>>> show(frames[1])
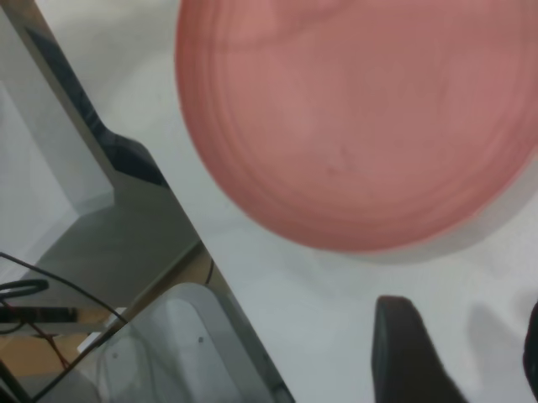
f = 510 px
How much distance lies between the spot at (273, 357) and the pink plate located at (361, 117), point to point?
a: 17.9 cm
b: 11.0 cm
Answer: a
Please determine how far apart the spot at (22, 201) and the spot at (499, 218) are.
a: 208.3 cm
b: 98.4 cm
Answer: b
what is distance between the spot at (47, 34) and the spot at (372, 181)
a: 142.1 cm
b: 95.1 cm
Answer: a
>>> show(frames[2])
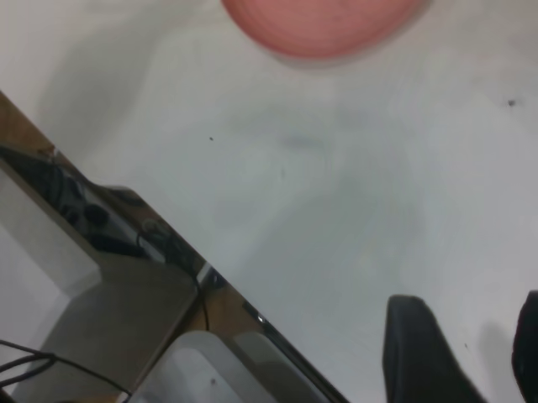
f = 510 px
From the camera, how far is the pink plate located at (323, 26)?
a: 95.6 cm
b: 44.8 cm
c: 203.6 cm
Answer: b
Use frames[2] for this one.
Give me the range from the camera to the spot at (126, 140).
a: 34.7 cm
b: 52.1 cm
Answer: b
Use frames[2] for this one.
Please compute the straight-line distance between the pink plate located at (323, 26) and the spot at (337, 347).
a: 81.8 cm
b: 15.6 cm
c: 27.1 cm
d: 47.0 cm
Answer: c
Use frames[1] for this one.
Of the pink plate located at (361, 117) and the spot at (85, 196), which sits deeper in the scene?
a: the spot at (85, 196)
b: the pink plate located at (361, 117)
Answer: a
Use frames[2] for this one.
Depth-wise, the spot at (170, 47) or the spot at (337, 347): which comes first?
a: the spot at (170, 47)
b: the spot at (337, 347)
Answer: b
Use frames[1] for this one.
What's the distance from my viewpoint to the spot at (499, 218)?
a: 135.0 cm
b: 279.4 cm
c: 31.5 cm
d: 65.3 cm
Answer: c
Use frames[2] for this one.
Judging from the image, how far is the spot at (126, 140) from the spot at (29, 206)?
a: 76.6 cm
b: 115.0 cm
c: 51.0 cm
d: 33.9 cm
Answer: a
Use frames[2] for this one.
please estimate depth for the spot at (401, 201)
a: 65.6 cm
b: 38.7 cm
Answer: b
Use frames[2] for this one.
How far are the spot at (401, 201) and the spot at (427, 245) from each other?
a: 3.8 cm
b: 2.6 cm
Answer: a
